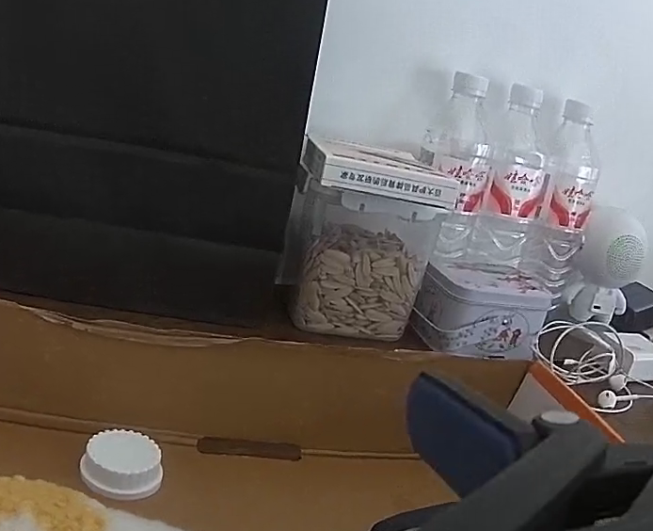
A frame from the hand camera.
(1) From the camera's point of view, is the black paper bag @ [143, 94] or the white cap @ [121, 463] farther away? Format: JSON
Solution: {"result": "black paper bag"}
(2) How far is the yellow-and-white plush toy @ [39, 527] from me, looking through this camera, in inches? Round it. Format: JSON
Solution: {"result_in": 8}
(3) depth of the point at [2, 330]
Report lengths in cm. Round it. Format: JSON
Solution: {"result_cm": 33}
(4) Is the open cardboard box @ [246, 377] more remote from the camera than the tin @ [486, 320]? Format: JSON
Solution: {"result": false}
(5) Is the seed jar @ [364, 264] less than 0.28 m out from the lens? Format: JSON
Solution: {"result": false}
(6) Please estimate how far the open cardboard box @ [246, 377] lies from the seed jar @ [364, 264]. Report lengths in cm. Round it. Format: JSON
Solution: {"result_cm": 21}
